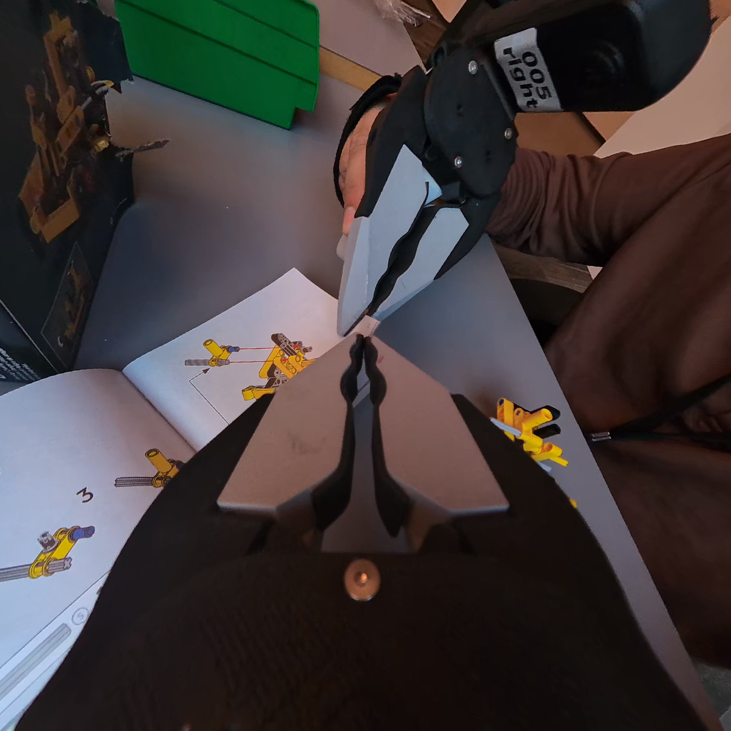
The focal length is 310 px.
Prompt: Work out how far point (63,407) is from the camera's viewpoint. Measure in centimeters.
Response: Depth: 12.9 centimeters.

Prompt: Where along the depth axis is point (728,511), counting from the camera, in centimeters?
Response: Its depth is about 23.7 centimeters.

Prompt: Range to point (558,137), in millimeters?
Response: Looks like 3258 millimeters.

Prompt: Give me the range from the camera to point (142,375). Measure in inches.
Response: I'd say 6.5 inches.

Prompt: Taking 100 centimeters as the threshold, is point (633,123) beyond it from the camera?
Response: Yes.

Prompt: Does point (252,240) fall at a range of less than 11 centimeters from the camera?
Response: No.

